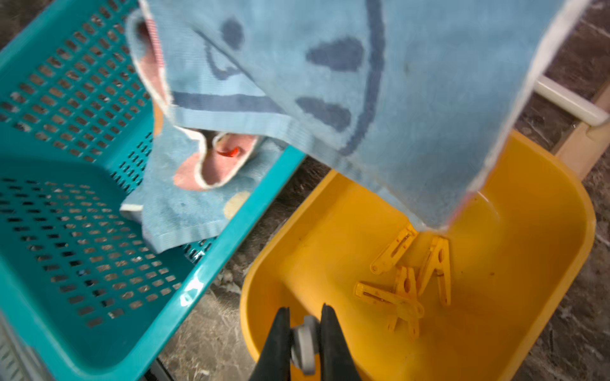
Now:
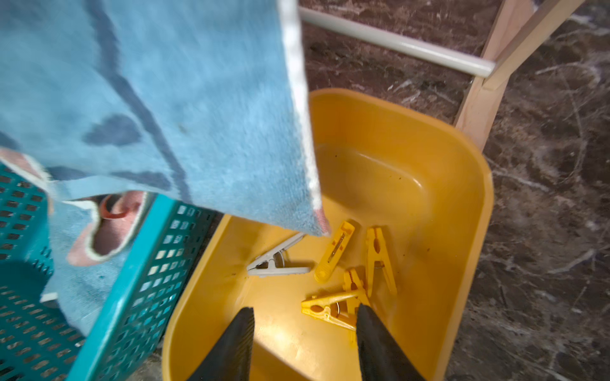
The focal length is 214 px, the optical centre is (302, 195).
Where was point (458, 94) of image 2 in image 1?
[556, 134]
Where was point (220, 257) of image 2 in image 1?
[303, 219]
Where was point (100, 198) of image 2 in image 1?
[211, 133]
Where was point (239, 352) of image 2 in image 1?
on the gripper
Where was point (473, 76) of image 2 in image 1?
[578, 121]
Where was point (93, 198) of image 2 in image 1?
[203, 131]
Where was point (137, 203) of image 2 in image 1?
[240, 147]
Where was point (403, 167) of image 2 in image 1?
[483, 189]
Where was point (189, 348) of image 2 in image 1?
[259, 291]
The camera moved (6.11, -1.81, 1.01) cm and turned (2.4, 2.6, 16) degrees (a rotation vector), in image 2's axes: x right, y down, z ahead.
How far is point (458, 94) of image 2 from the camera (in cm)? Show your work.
Same point in image 1: (556, 134)
Lens distortion: small
Without the rotation = (556, 134) rotated by (-2.4, -2.6, -16) degrees = (507, 84)
Shift in x = 507 - 458 = 49 px
Pixels from centre = 507 - 302 = 205 px
Depth = (focal length * move right - pixels from centre * move ahead) / shift = (214 * 6.11 - 205 * 1.01) / 49 = (1307.54 - 207.05) / 49 = 1100.49 / 49 = 22.5 cm
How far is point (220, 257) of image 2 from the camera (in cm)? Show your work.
Same point in image 1: (303, 219)
Lens distortion: small
Without the rotation = (303, 219) rotated by (-2.4, -2.6, -16) degrees = (301, 228)
Shift in x = 301 - 220 = 81 px
Pixels from centre = 301 - 302 = -1 px
Depth = (focal length * move right - pixels from centre * move ahead) / shift = (214 * 6.11 - (-1) * 1.01) / 81 = (1307.54 - (-1.01)) / 81 = 1308.55 / 81 = 16.2 cm
